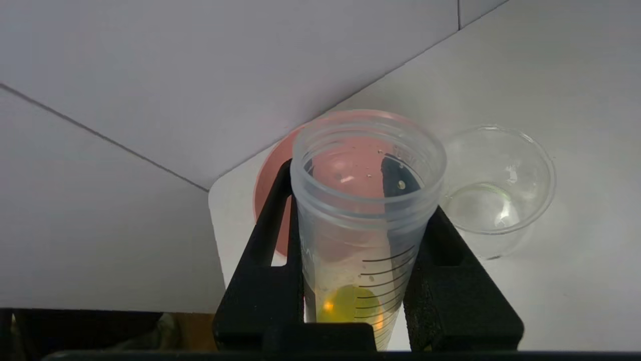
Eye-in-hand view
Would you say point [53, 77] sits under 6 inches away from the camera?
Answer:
Nope
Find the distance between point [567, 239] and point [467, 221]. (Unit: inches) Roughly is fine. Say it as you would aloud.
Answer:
Three inches
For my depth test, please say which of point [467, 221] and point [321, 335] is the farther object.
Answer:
Point [467, 221]
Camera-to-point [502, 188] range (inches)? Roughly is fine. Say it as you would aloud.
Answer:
Twelve inches
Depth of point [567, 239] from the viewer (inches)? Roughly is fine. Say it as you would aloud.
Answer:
Eleven inches
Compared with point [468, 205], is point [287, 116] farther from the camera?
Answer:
Yep
